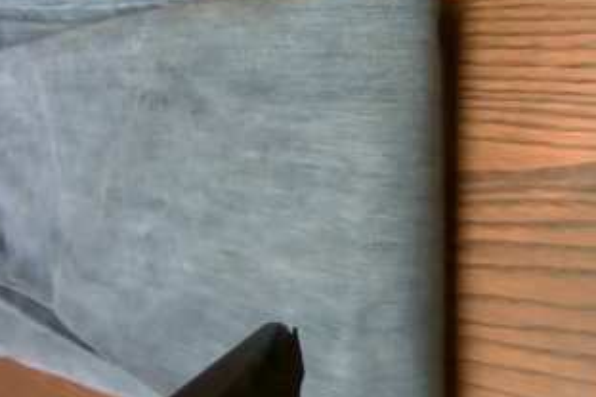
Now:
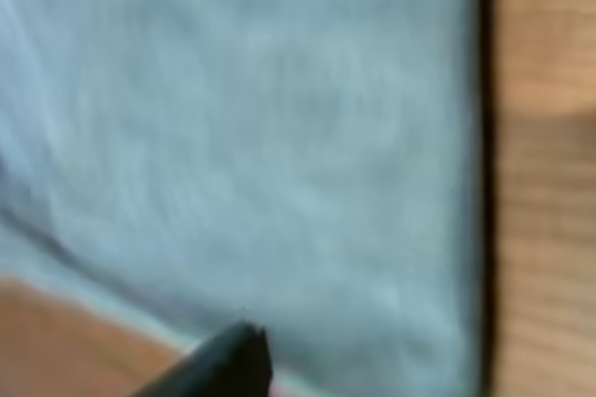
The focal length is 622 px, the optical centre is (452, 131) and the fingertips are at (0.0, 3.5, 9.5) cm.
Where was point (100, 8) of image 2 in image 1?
[119, 99]
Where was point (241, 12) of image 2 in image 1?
[236, 98]
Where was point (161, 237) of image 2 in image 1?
[151, 304]
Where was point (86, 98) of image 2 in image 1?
[104, 177]
